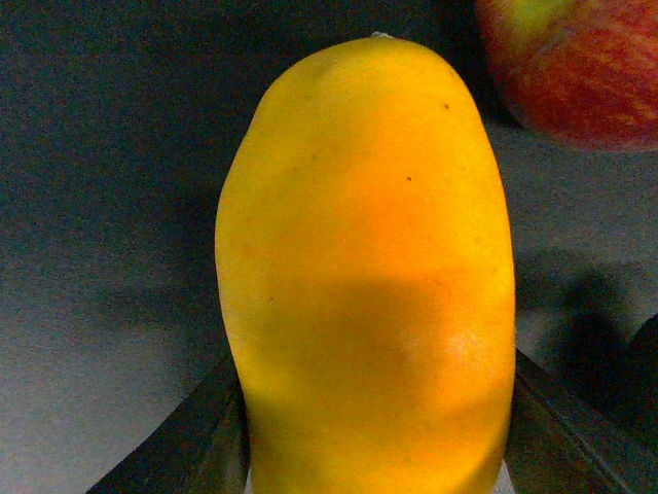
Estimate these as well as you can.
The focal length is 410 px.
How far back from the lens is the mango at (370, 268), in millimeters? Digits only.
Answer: 67
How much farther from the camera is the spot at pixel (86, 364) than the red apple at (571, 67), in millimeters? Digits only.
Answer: 46
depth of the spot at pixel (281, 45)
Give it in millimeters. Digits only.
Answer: 135
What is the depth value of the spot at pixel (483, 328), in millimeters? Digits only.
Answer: 70
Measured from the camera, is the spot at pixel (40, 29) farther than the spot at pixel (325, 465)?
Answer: yes
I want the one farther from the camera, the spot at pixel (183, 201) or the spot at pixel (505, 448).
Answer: spot at pixel (183, 201)
